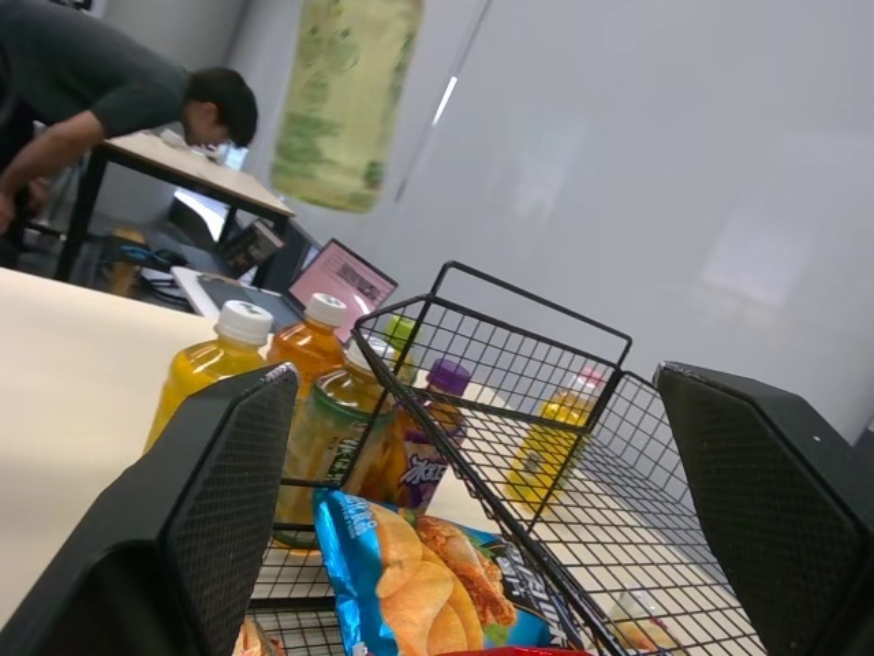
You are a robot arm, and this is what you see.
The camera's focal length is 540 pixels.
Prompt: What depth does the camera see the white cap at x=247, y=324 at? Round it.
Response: Close to 31 centimetres.

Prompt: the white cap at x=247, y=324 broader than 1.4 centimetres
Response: Yes

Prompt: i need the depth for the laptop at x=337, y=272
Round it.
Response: Depth: 144 centimetres.

